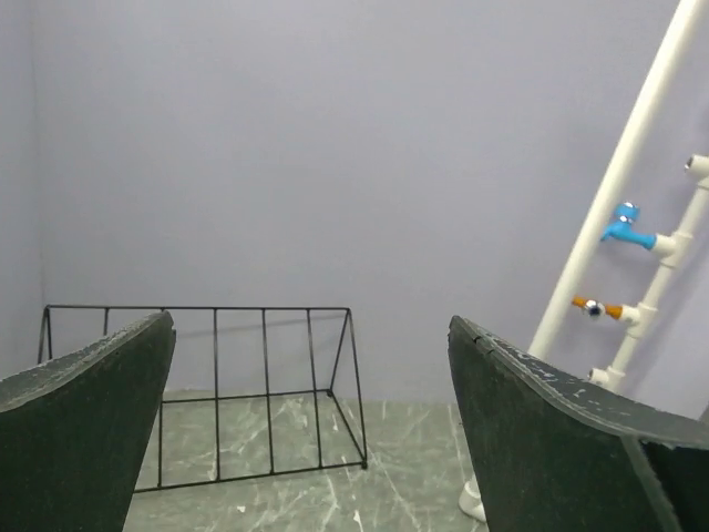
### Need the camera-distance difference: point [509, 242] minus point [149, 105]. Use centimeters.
22.9 centimetres

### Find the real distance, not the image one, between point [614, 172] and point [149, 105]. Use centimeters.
64.5 centimetres

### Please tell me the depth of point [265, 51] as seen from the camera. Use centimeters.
70.7 centimetres

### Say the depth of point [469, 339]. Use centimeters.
13.0 centimetres

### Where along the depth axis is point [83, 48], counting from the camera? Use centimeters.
65.4 centimetres

